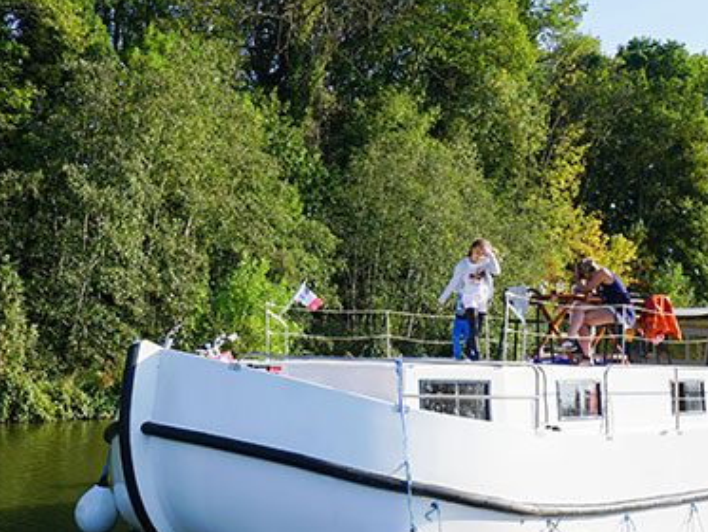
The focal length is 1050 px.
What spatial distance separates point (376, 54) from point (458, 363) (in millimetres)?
33776

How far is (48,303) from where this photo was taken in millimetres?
27616

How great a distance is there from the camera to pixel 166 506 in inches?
390

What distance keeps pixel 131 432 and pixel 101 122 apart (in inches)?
806

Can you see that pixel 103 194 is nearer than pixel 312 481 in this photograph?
No

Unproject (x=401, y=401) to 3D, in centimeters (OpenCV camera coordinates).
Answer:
(42, 123, 959)

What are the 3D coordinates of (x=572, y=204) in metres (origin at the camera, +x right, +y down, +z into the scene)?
(10.49, -2.99, 51.74)

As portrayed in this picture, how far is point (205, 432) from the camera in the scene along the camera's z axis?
31.5 feet

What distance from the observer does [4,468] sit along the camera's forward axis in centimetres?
1782

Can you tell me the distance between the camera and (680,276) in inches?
1949

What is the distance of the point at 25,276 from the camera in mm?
28428

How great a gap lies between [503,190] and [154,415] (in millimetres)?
37257

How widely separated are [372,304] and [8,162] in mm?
13471

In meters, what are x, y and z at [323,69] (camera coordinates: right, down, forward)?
(-1.22, -7.71, 41.10)

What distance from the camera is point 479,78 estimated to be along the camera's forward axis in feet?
148

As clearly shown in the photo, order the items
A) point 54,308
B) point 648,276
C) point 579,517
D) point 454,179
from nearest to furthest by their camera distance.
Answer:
1. point 579,517
2. point 54,308
3. point 454,179
4. point 648,276

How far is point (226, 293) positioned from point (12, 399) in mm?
7587

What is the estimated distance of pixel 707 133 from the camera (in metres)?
52.9

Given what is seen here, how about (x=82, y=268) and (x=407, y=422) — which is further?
(x=82, y=268)

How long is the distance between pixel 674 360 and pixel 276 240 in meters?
18.4

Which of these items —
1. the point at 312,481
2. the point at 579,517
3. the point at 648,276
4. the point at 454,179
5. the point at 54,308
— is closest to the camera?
the point at 312,481

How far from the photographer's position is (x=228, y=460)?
9555 millimetres

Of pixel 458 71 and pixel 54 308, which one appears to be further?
pixel 458 71
